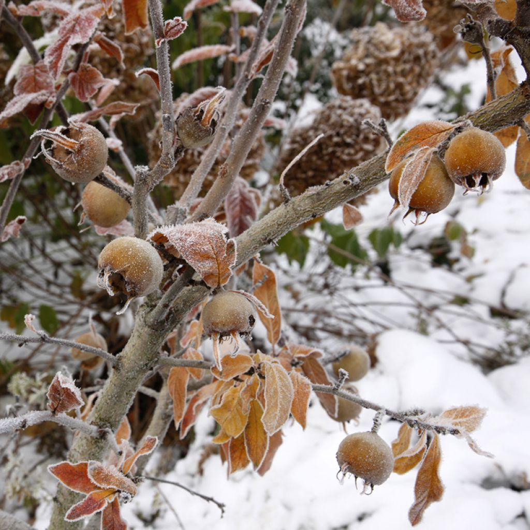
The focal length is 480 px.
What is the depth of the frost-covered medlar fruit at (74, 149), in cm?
32.9
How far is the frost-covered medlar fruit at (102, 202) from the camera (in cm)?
39.7
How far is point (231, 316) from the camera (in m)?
0.32
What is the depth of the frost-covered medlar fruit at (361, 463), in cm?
39.4
